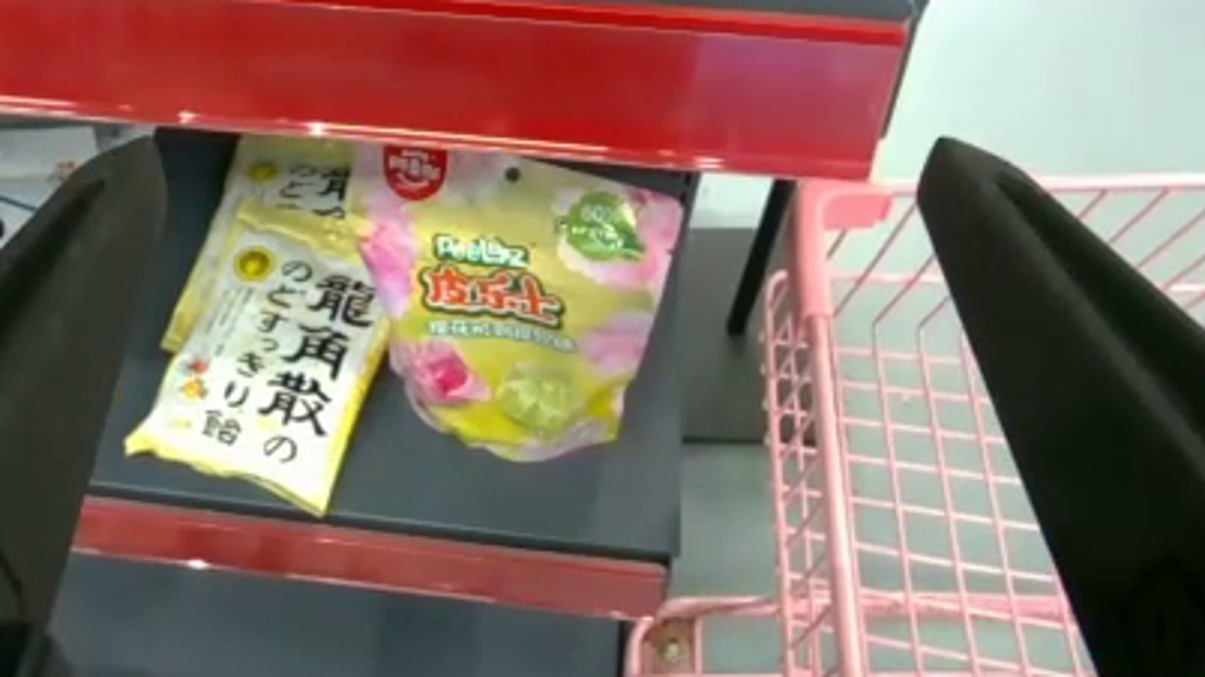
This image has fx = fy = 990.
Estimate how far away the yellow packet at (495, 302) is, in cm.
52.5
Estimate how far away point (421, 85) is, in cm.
24.2
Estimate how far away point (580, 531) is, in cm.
57.1
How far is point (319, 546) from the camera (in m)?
0.58
